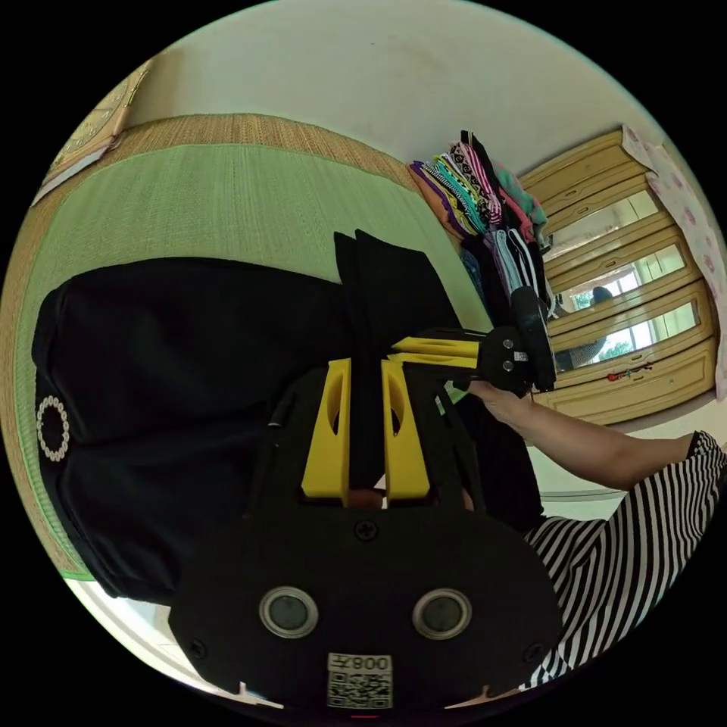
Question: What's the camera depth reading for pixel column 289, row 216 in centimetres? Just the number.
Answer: 33.9

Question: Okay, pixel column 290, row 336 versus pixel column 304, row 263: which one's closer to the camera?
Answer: pixel column 290, row 336

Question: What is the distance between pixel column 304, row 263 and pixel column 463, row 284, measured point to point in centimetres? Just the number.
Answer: 58.4

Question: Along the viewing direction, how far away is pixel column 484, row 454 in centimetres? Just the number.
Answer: 41.7

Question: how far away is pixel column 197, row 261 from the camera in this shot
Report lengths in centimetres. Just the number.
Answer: 21.9

